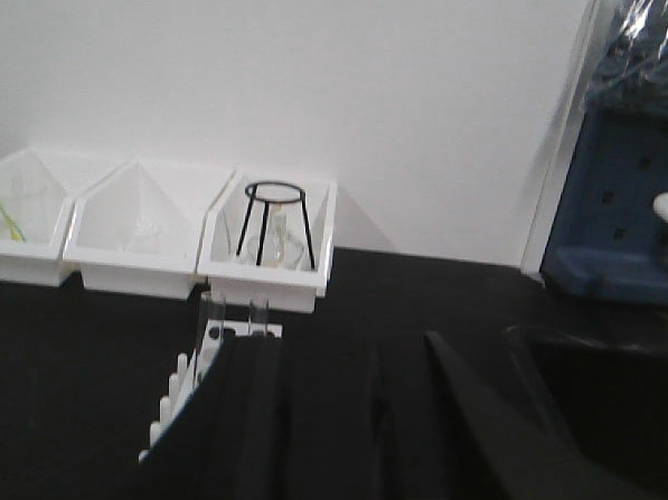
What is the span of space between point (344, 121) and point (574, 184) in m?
0.349

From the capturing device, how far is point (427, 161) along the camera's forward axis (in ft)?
2.701

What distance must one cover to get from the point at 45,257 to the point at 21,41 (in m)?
0.339

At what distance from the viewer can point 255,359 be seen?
0.103m

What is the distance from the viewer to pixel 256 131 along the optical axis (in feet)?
2.658

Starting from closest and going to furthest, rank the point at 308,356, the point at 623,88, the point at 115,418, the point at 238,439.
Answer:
the point at 238,439
the point at 115,418
the point at 308,356
the point at 623,88

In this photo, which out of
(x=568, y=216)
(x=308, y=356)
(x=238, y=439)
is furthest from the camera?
(x=568, y=216)

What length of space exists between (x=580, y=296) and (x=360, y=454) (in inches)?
18.34

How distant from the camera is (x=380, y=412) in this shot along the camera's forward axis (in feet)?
0.313

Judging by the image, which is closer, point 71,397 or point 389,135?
point 71,397

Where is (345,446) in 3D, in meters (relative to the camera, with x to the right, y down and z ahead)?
(0.010, 0.177, 0.508)

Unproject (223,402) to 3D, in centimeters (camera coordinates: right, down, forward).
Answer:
(-1.8, 2.4, 9.0)

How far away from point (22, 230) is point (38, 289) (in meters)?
0.095

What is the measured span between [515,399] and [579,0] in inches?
20.64

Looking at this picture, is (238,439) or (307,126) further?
(307,126)

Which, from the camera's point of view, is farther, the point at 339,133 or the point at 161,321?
the point at 339,133

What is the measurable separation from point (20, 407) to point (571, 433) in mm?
530

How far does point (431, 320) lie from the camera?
71.9 cm

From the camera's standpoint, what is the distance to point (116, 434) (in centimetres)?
49.1

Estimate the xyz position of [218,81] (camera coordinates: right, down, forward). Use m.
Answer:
(-0.165, -0.242, 0.780)

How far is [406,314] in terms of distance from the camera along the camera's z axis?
0.723m

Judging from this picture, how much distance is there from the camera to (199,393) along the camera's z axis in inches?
3.69

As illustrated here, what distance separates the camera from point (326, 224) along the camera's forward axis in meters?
0.688
